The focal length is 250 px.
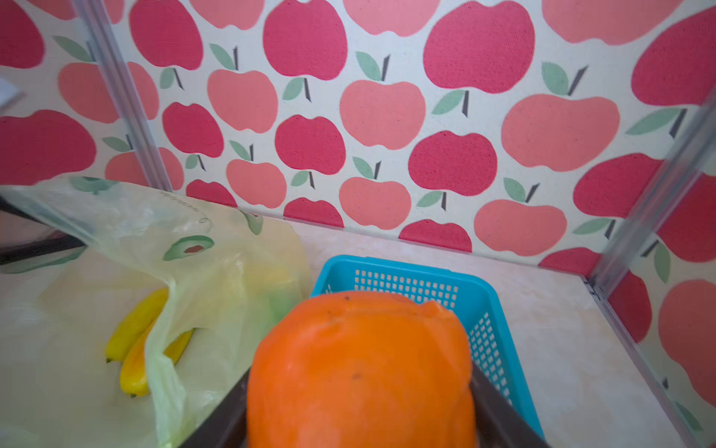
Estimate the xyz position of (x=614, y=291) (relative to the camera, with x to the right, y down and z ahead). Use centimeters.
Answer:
(54.7, 15.5, 54.2)

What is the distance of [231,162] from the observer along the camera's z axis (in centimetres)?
69.7

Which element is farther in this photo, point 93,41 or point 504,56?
point 93,41

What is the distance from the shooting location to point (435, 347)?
7.2cm

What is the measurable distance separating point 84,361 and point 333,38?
649 mm

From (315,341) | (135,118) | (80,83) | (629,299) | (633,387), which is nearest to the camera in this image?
(315,341)

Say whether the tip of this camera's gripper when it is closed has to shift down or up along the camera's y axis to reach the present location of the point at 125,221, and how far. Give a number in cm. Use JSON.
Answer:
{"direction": "up", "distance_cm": 4.5}

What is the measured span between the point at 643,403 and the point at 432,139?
50.6cm

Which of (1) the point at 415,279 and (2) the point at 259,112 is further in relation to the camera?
(2) the point at 259,112

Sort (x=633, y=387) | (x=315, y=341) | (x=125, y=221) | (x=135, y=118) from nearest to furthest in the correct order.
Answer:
(x=315, y=341)
(x=125, y=221)
(x=633, y=387)
(x=135, y=118)

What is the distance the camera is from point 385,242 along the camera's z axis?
626 mm

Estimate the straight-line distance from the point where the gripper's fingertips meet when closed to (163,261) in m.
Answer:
0.235

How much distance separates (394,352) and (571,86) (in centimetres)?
57.4

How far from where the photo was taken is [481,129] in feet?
1.671

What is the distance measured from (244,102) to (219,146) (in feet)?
0.496

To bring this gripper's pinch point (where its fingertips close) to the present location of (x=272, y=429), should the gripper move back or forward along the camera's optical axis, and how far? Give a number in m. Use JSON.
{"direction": "back", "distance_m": 0.036}

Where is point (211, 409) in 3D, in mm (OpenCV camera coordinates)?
(-195, 237, 327)

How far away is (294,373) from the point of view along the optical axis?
2.47 inches

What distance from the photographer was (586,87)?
0.435 meters

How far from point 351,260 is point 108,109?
74.2cm

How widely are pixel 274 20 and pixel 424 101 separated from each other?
0.344m

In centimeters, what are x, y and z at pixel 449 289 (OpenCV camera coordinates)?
(14.1, 11.0, 40.0)

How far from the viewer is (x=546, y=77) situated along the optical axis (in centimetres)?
44.5

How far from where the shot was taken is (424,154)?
0.560 metres

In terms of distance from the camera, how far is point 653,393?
0.367 meters

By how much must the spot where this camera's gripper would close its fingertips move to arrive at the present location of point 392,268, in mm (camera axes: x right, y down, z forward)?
(52, 32, 315)

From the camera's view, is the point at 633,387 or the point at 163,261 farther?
the point at 633,387
